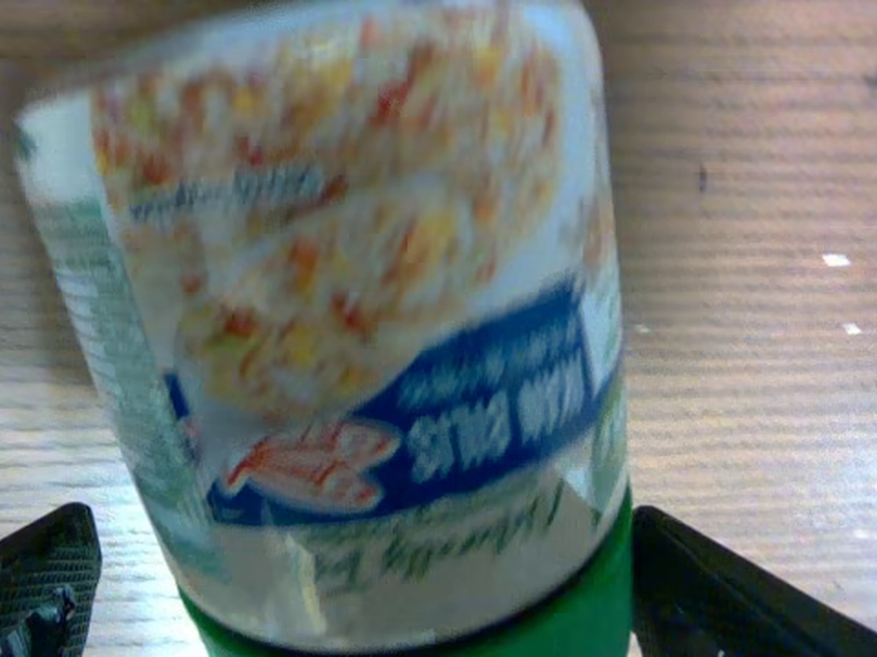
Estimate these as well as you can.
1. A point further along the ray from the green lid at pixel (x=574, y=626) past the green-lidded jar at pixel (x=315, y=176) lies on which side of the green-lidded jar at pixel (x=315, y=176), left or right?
left
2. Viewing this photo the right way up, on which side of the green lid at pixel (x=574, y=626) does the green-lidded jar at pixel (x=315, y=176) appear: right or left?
left
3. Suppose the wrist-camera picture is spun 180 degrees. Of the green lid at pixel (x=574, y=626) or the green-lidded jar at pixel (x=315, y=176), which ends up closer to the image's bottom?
the green-lidded jar
